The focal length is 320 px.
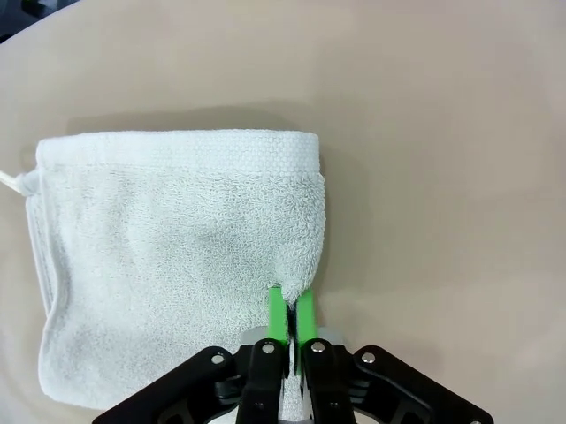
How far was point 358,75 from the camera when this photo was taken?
143 millimetres

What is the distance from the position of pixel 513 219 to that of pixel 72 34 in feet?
0.970

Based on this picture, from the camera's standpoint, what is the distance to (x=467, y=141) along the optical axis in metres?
0.142

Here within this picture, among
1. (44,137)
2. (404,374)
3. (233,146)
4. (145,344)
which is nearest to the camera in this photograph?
(404,374)

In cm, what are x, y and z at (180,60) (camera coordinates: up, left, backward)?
(8.5, 5.6, -15.2)

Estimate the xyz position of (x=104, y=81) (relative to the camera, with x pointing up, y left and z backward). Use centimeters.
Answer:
(8.2, 10.8, -15.9)

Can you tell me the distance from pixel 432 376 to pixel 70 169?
0.244m

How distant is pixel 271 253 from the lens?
138 millimetres

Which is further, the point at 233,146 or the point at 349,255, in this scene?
the point at 349,255

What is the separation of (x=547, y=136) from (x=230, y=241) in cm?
18.2

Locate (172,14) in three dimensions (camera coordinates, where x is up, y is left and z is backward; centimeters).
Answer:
(11.4, 6.3, -14.7)

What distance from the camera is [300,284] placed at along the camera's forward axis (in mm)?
138

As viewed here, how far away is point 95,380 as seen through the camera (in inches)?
5.58

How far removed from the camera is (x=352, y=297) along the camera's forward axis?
0.166 m

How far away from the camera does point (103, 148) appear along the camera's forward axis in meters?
0.137

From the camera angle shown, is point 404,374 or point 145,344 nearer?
point 404,374

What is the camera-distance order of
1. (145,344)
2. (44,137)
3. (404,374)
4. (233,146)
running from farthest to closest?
(44,137) > (145,344) > (233,146) > (404,374)

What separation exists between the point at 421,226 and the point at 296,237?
6.8 centimetres

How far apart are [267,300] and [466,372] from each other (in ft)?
0.465

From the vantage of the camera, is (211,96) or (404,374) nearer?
(404,374)

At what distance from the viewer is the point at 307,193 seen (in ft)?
0.428

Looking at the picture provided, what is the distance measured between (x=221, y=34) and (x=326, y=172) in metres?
0.091

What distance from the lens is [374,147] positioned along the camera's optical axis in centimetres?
14.9
